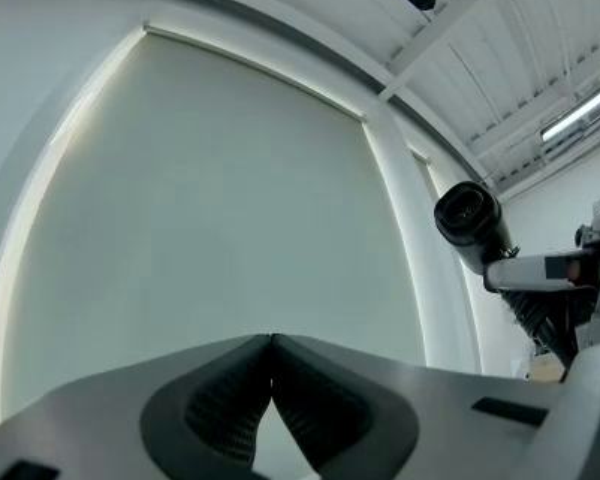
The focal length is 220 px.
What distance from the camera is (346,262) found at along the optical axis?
0.929m

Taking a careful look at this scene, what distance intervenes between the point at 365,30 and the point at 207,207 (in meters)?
1.760

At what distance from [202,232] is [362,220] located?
78.1cm

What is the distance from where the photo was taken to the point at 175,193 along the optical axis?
61.0 centimetres

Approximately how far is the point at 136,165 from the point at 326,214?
2.441 feet

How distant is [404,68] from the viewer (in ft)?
4.689

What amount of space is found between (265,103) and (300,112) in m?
0.234

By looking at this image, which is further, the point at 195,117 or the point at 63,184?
the point at 195,117

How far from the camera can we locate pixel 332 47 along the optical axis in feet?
3.997

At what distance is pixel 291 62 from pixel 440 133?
1797 mm

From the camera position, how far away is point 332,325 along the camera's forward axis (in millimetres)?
771

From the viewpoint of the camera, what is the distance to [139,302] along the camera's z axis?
45.5 centimetres

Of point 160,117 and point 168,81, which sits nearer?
point 160,117

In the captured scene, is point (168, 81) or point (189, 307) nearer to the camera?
point (189, 307)

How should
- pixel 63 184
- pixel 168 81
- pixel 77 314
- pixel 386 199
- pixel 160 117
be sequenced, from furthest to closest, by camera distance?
pixel 386 199, pixel 168 81, pixel 160 117, pixel 63 184, pixel 77 314

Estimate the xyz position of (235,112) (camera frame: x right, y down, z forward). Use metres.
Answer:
(-0.278, -0.572, 0.894)

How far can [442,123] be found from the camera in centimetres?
196.0

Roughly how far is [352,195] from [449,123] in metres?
2.149

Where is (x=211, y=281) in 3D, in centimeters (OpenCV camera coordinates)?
(-23.9, 11.7, 58.3)

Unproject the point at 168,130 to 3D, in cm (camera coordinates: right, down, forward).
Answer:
(-46.0, -38.9, 66.5)

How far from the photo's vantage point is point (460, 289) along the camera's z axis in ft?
3.882

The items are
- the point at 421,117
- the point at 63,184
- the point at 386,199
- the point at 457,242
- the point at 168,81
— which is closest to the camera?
the point at 457,242

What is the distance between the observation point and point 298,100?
1248 mm
